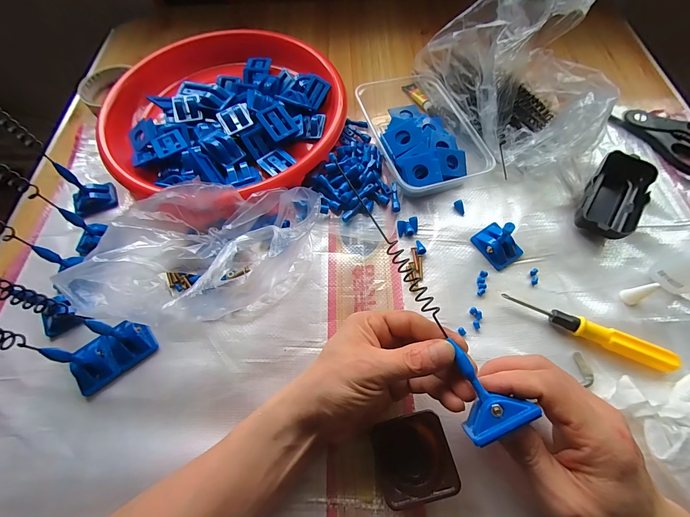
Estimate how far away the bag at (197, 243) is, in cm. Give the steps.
Opposite edges: (53, 277), (312, 255)
True span across the line of sight ≈ 24.7 cm
Apparent span = sqrt((312 - 53)^2 + (277 - 255)^2) = 260 px
Focal length ≈ 310 px
Depth = focal length * true span / apparent span = 310 * 24.7 / 260 = 29.4 cm
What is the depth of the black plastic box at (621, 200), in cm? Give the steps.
Opposite edges: (635, 155), (597, 235)
True span across the line of sight ≈ 9.5 cm
Apparent span = sqrt((635 - 597)^2 + (235 - 155)^2) = 89 px
Depth = focal length * true span / apparent span = 310 * 9.5 / 89 = 33.1 cm
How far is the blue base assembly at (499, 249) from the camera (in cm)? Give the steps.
Opposite edges: (477, 249), (514, 225)
True span across the line of sight ≈ 4.6 cm
Apparent span = sqrt((514 - 477)^2 + (249 - 225)^2) = 44 px
Depth = focal length * true span / apparent span = 310 * 4.6 / 44 = 32.4 cm
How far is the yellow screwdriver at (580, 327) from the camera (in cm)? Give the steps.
Opposite edges: (501, 295), (680, 367)
True span across the line of sight ≈ 17.5 cm
Apparent span = sqrt((680 - 501)^2 + (367 - 295)^2) = 193 px
Depth = focal length * true span / apparent span = 310 * 17.5 / 193 = 28.1 cm
